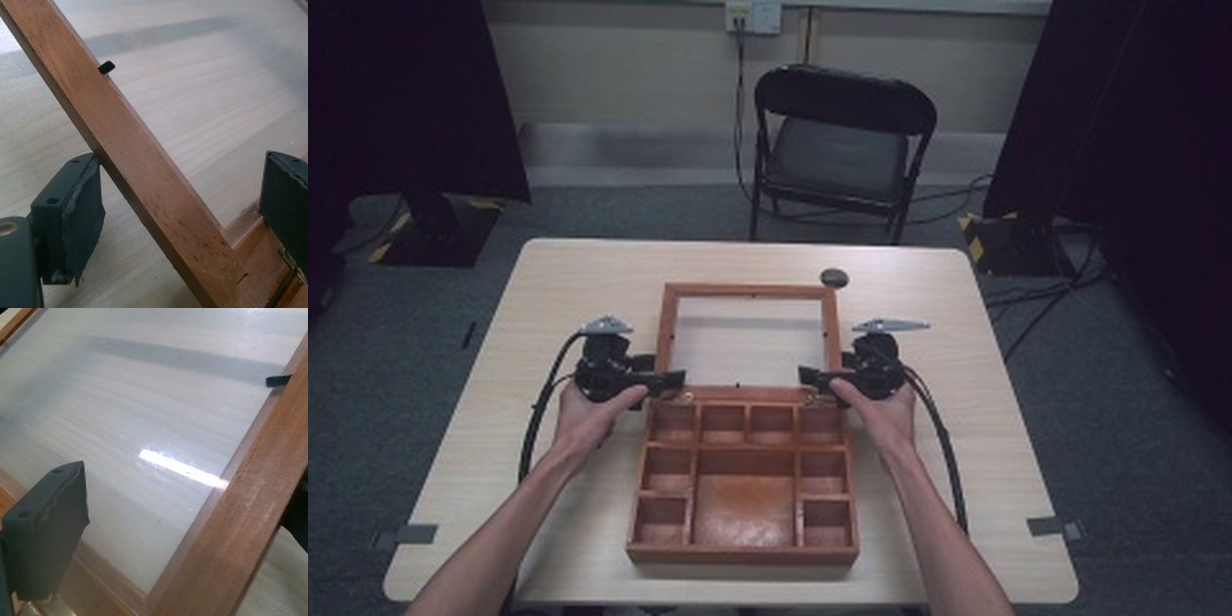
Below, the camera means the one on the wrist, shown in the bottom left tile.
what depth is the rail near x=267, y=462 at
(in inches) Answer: The camera is 3.3 inches from the rail near x=267, y=462.
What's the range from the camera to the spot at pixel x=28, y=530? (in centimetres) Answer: I'd say 6.5 centimetres.
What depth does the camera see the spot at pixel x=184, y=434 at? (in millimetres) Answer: Estimated at 178 millimetres.
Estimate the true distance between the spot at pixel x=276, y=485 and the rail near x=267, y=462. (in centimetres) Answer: ~0.8 centimetres
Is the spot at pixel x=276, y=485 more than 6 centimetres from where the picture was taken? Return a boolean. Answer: True
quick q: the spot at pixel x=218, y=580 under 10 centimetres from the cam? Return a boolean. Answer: True
